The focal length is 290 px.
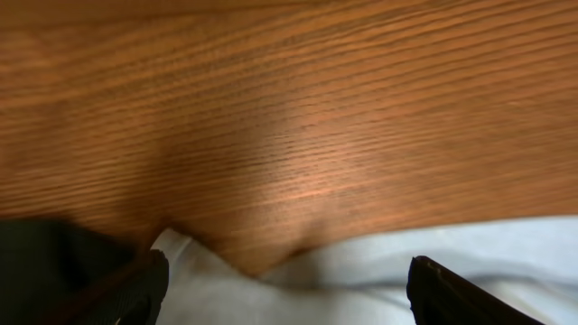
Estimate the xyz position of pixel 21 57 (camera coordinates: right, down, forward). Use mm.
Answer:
(-155, -61, 168)

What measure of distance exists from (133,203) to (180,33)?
0.105 meters

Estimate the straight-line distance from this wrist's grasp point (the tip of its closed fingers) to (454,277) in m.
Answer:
0.048

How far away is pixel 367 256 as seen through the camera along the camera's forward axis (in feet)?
0.568

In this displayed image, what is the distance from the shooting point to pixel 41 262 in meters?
0.146

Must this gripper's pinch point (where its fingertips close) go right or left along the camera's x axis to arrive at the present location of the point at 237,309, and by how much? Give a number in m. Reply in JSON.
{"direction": "left", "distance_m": 0.028}

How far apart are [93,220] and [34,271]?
0.033 meters

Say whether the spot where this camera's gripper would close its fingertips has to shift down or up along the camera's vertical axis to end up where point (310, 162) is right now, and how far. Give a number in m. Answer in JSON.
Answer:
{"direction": "up", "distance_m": 0.034}

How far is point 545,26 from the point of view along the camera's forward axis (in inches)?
7.95

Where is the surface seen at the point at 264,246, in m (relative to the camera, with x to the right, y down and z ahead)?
(-0.015, 0.048, 0.169)

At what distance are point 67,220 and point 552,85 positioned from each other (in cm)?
31.5

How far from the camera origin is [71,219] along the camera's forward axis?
0.161 m

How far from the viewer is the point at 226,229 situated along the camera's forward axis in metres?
0.168

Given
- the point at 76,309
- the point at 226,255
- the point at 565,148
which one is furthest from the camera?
the point at 565,148

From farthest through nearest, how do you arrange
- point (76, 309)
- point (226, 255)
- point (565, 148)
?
point (565, 148)
point (226, 255)
point (76, 309)

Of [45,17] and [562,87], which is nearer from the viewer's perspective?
[45,17]

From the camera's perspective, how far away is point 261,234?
17.0cm

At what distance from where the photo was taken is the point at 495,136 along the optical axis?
0.621ft

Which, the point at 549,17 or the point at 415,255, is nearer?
the point at 415,255

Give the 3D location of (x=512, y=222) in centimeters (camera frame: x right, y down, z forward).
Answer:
(14.1, 3.8, 18.4)

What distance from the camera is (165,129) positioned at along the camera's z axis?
6.74 inches

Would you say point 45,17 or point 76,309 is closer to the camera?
point 76,309

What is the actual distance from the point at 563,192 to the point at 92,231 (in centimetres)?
29.0

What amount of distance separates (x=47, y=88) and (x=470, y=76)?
0.856ft

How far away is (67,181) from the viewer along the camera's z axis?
16.3 cm

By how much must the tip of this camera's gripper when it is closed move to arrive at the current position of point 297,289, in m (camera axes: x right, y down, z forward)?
(0.006, 0.039, 0.073)

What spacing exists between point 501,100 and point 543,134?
0.118ft
